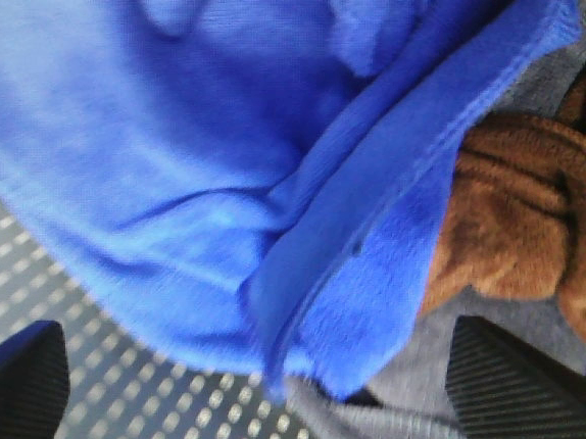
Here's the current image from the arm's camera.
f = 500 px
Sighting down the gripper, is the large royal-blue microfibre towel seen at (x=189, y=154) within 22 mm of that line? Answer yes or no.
no
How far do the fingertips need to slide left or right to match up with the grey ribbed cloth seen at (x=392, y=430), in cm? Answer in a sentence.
Measured sideways from the fingers, the position of the grey ribbed cloth seen at (x=392, y=430) is 5.2 cm right.
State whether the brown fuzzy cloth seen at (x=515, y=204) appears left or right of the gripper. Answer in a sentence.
From the hand's current position, the brown fuzzy cloth seen at (x=515, y=204) is to the right.
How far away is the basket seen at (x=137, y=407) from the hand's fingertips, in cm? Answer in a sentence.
Measured at the fingertips, my distance to the basket seen at (x=137, y=407) is 10.4 cm.
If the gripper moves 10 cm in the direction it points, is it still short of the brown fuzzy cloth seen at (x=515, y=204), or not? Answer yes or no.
no
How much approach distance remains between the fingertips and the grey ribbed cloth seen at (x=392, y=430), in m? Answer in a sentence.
The approach-axis offset between the TCP and the grey ribbed cloth seen at (x=392, y=430) is 0.050 m.
